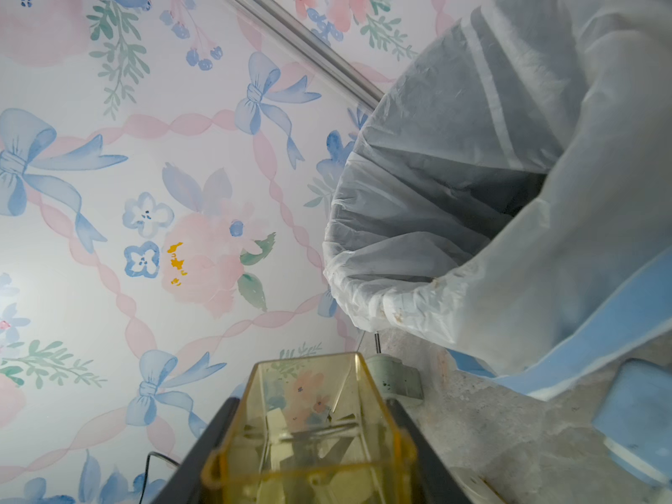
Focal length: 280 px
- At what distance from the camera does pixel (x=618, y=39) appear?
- roughly 5.3 inches
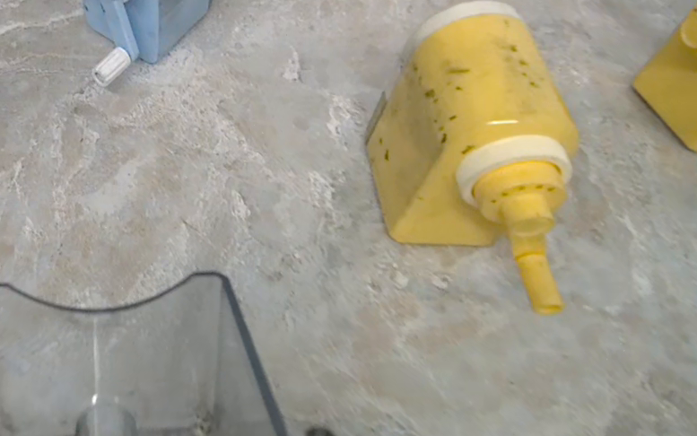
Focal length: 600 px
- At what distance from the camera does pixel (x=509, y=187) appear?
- roughly 9.5 inches
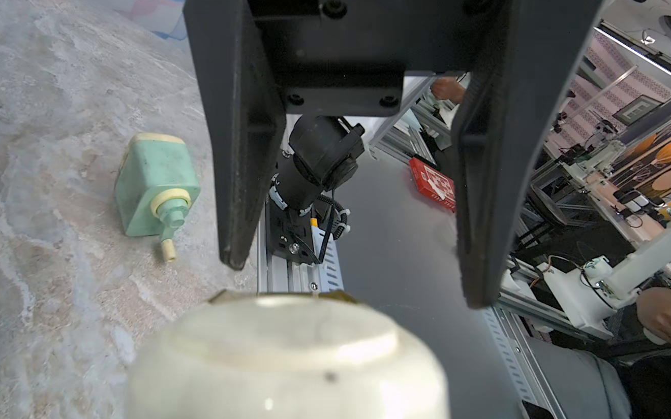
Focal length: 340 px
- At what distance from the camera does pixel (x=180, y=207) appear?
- roughly 11.3 inches
